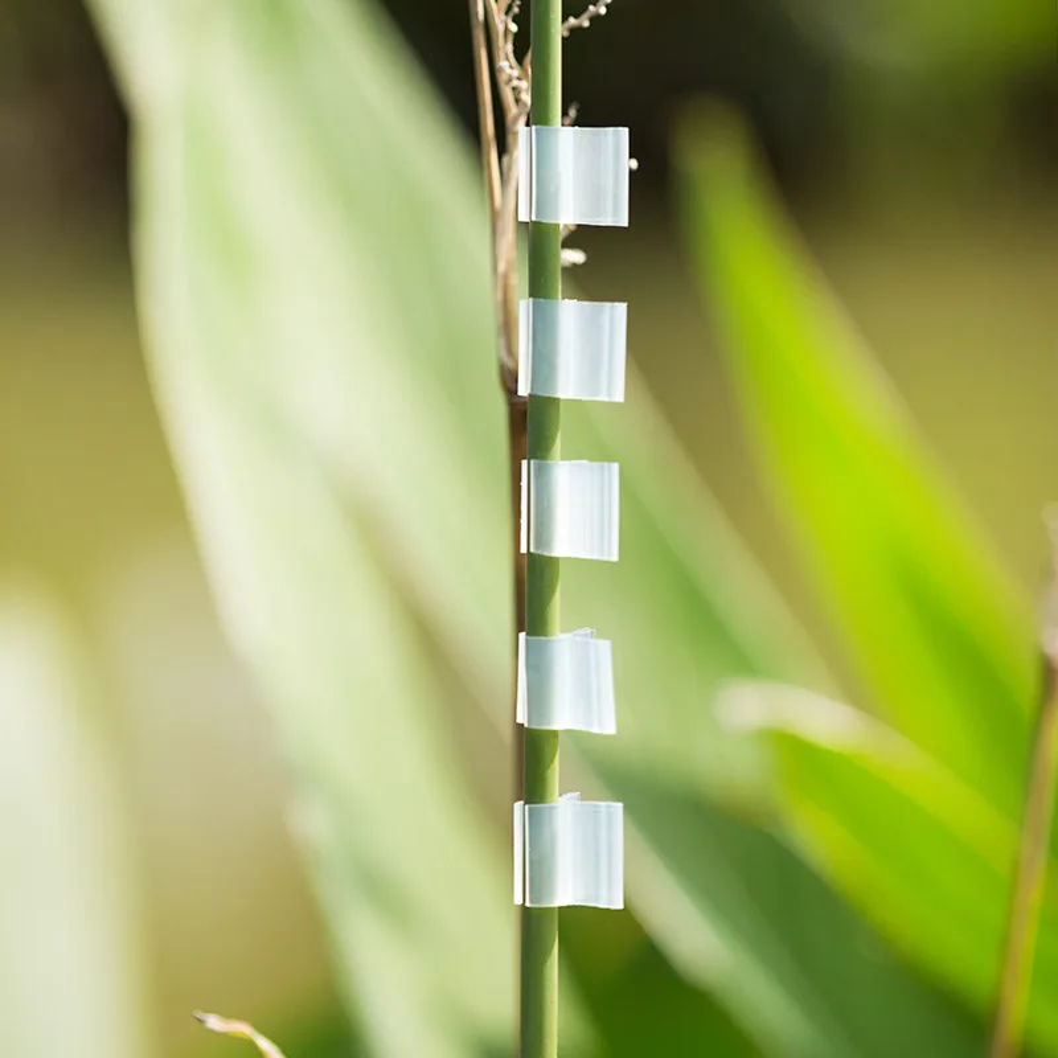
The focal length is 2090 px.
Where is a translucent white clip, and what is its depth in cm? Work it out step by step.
Position in the image: (569, 853)
Edge pixels: (515, 848), (623, 860)
Size in the image = √((623 - 515)² + (860 - 848)²) = 109 px
Real size ≈ 1.8 cm
Distance from the camera = focal length × real size / size in the image = 2090 × 1.8 / 109 = 34.5 cm
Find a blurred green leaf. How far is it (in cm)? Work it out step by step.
Position in the image: (860, 483)
Edge pixels: (685, 128), (1018, 806)
Size in the image = √((1018 - 685)² + (806 - 128)²) = 755 px
Real size ≈ 23.3 cm
Distance from the camera = focal length × real size / size in the image = 2090 × 23.3 / 755 = 64.5 cm
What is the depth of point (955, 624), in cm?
62.4
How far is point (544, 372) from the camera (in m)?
0.33
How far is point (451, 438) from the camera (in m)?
0.62
